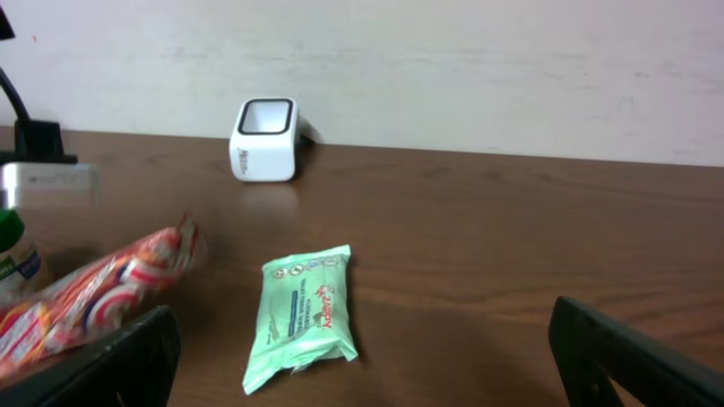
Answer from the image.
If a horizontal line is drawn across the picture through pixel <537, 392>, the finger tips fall above it.
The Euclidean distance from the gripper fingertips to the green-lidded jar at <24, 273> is 0.36 m.
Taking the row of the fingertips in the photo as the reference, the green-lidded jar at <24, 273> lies above it.
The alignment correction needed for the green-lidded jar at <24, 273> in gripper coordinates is 0.29 m left and 0.11 m down.
